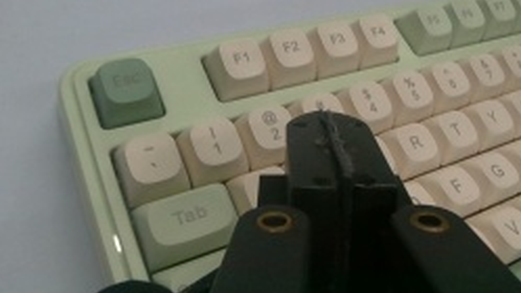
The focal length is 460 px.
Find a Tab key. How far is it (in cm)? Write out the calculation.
Location: (183, 218)
Edge pixels: (139, 242), (232, 211)
Apparent size = √((232 − 139)² + (242 − 211)²) = 98 px
True size ≈ 2.6 cm
Depth = focal length × true size / apparent size = 460 × 2.6 / 98 = 12.2 cm
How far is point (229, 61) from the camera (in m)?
0.148
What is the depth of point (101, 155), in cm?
13.2
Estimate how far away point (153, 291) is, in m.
0.062
